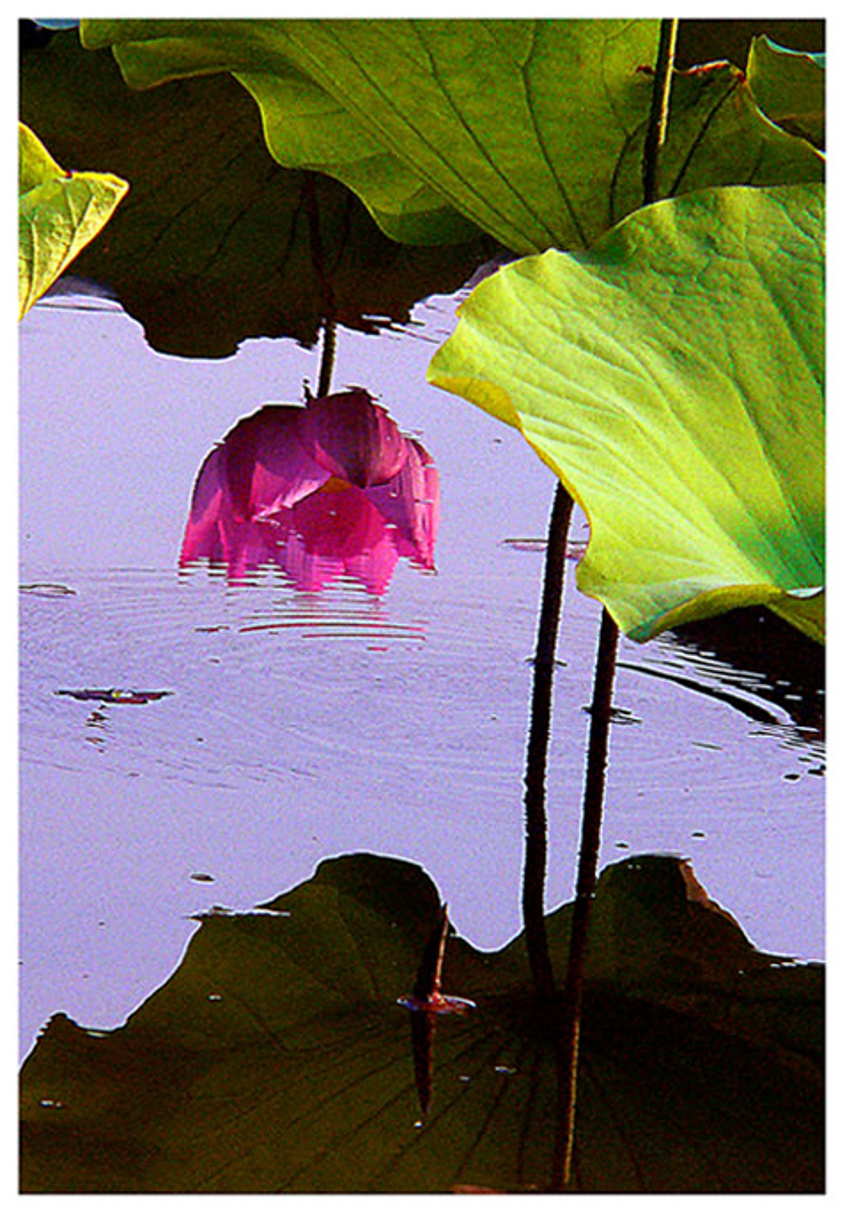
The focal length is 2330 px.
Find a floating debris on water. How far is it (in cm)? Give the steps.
Pixel: (112, 695)
Edge pixels: (55, 692), (172, 693)
Span in pixels = √((172 − 55)² + (693 − 692)²) = 117 px
True span ≈ 8.6 cm
Depth = focal length × true span / span in pixels = 2330 × 8.6 / 117 = 171.3 cm
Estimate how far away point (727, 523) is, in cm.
150.0
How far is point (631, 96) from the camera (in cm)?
176.3
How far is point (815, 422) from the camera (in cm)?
156.1
